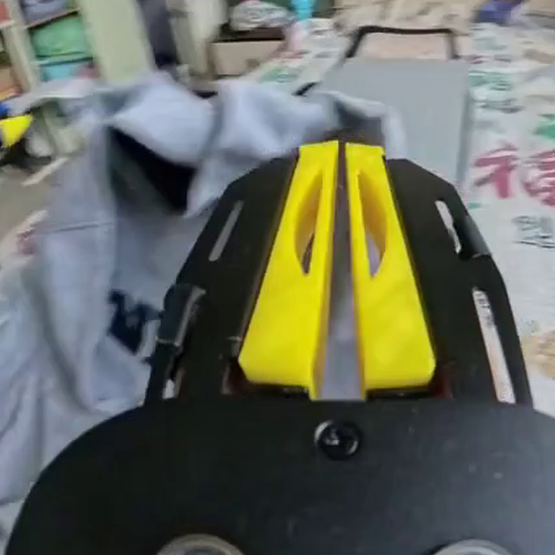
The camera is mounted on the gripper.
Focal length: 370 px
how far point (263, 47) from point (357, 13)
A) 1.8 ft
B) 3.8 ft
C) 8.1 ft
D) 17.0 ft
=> A) 1.8 ft
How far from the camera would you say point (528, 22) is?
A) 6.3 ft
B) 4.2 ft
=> B) 4.2 ft
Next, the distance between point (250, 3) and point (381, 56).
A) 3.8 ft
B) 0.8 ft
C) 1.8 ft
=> A) 3.8 ft
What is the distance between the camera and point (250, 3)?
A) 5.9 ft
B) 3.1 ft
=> A) 5.9 ft
